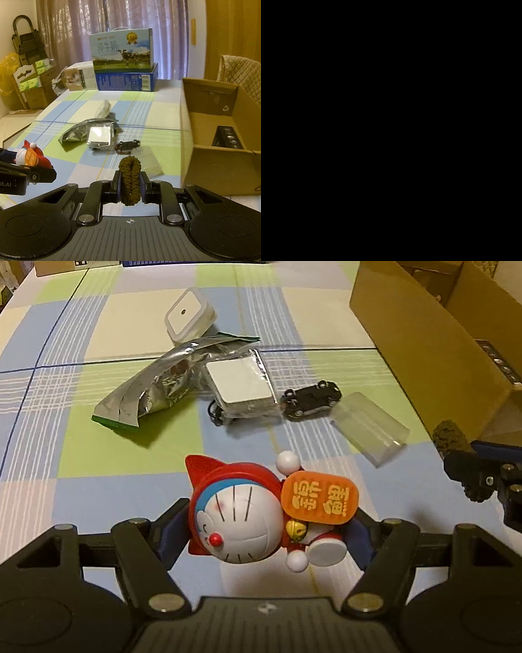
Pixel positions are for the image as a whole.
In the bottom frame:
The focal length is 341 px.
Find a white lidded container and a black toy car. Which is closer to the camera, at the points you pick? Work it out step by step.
White lidded container: at (190, 316), depth ≈ 40.5 cm
Black toy car: at (313, 399), depth ≈ 36.7 cm
Compare the depths: 36.7 < 40.5
Answer: black toy car
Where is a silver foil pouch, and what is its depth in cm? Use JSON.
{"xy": [153, 382], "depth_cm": 31.3}
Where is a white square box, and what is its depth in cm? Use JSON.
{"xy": [242, 385], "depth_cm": 34.0}
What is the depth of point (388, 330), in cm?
43.8
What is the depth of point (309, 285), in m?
0.58
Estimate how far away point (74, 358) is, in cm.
39.6
